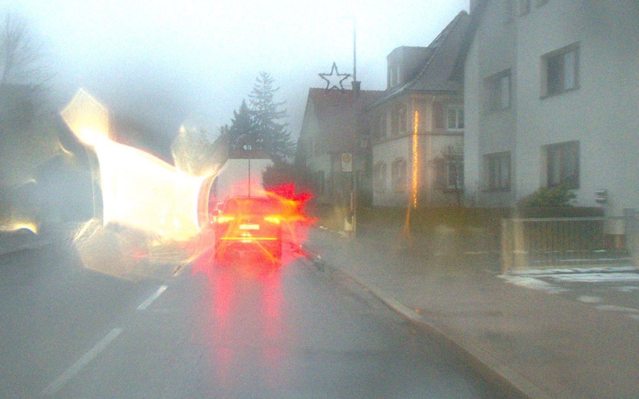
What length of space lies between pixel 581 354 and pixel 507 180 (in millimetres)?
20775

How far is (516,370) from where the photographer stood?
243 inches

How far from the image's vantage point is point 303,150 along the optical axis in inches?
2341

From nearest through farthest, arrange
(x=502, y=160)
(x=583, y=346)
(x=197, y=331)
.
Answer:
1. (x=583, y=346)
2. (x=197, y=331)
3. (x=502, y=160)

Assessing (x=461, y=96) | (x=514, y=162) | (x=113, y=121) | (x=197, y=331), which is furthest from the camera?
(x=461, y=96)

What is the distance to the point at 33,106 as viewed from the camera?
1447 inches

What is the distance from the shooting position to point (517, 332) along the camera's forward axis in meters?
8.01

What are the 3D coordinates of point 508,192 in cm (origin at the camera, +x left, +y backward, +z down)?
(-680, -2613, -23)

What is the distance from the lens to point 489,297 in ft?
35.9

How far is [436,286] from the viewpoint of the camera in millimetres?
12528

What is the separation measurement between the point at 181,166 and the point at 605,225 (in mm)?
12976

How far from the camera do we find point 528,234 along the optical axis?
64.1ft

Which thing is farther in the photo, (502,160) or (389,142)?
(389,142)

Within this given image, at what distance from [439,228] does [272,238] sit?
4.45 meters

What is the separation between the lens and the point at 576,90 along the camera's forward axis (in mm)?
21769

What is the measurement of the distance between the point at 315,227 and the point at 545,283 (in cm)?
2552

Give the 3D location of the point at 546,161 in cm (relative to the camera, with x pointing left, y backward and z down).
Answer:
(-743, -2379, -118)

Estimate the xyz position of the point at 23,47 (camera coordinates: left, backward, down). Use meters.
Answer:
(15.86, -38.19, -7.78)

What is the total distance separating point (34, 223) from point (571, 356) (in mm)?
29815

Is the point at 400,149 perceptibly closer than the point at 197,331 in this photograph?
No

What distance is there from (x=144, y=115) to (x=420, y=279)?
42.4 feet

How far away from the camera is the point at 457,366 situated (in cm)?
709

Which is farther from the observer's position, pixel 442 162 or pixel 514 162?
pixel 442 162
